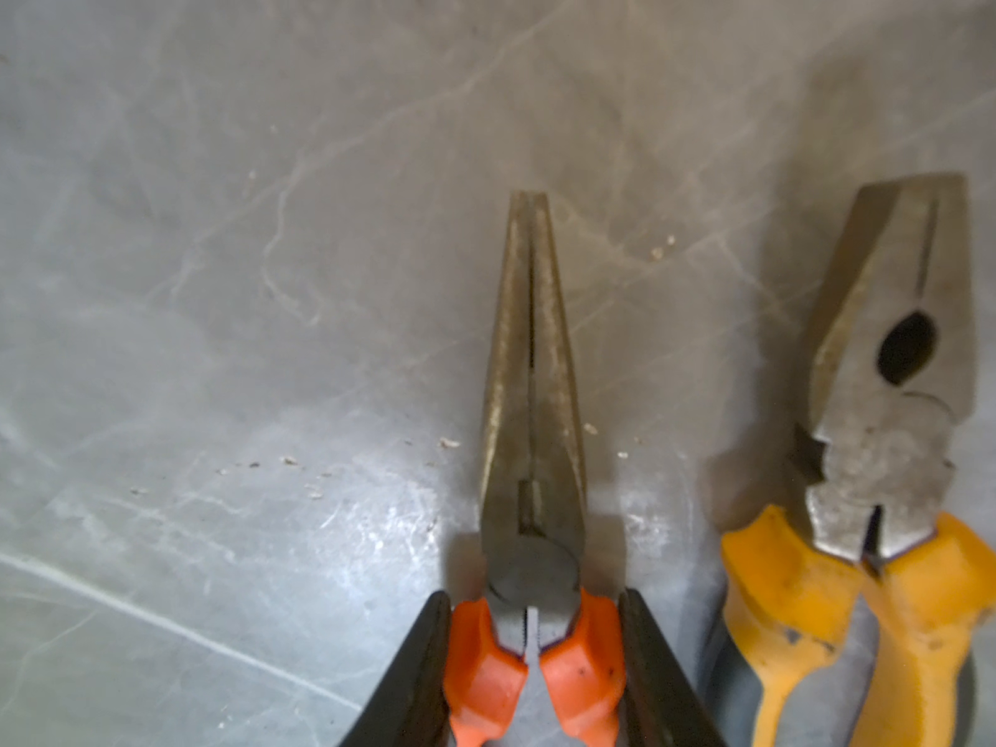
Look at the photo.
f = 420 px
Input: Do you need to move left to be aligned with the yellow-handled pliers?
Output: no
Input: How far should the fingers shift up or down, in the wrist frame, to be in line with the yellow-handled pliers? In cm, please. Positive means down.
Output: -3.2
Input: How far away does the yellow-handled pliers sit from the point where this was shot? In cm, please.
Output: 7.3
